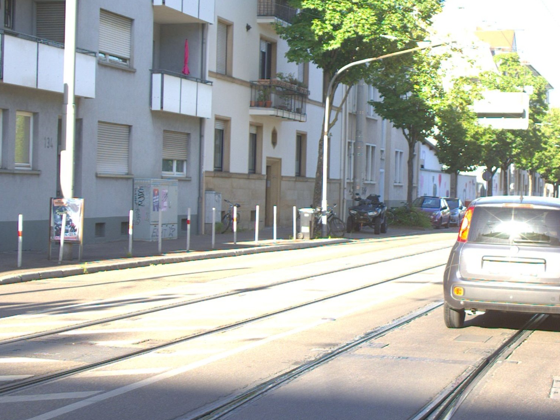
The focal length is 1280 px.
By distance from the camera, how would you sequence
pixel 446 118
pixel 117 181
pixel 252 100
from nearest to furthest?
1. pixel 117 181
2. pixel 252 100
3. pixel 446 118

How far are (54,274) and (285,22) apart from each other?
61.7ft

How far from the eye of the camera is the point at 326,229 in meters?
40.1

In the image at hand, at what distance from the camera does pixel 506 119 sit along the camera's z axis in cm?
7234

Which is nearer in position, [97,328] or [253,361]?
[253,361]

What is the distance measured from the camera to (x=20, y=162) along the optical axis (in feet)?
90.4

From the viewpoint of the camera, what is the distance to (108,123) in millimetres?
31722

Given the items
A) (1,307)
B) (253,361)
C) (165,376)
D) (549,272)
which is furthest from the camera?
(1,307)

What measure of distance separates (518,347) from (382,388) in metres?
3.69

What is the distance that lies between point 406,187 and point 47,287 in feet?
158

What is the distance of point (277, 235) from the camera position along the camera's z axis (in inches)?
1547

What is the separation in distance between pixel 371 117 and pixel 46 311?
1426 inches

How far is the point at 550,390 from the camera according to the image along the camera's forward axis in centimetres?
1026

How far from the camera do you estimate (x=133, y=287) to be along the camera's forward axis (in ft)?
65.7

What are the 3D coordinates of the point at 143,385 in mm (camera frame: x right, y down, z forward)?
(-1050, 1345, 9831)

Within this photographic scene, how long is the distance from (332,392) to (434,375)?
1.45 m

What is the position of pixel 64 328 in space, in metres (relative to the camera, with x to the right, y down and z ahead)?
(-2.28, 1.24, 13.52)

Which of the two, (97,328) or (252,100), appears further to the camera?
(252,100)

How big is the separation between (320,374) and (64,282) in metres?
11.0

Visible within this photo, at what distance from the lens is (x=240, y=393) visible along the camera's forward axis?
9.59m

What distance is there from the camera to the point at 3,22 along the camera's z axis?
26.6 metres

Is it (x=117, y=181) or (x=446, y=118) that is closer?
(x=117, y=181)

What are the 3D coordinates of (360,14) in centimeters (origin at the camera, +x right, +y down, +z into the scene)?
(247, -597, 3930)
